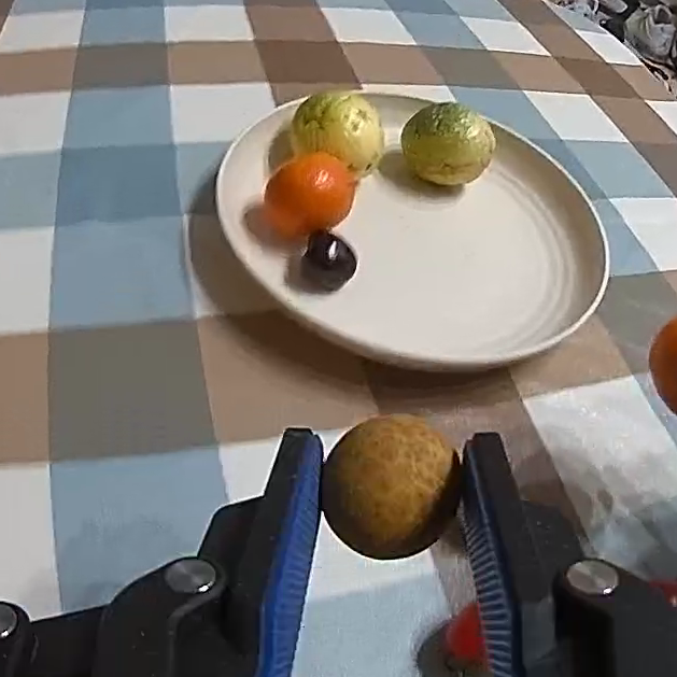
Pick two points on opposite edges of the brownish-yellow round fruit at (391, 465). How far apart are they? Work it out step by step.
Actual size ~ 2.9 cm
Edge pixels: (391, 414), (391, 560)
Size in pixels = 560 - 414 = 146 px
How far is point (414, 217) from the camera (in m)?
0.39
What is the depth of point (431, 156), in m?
0.39
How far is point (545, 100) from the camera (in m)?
0.54
